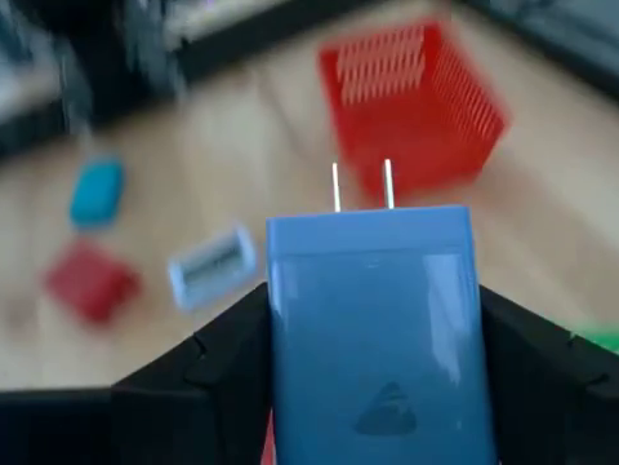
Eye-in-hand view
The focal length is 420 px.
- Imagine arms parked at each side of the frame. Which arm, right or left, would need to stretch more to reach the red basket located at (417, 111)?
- Left.
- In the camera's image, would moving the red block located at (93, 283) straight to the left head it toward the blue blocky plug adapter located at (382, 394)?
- No.
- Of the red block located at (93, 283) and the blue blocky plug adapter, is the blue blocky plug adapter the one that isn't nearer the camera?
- No.
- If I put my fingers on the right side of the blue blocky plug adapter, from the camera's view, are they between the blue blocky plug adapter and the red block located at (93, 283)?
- No.
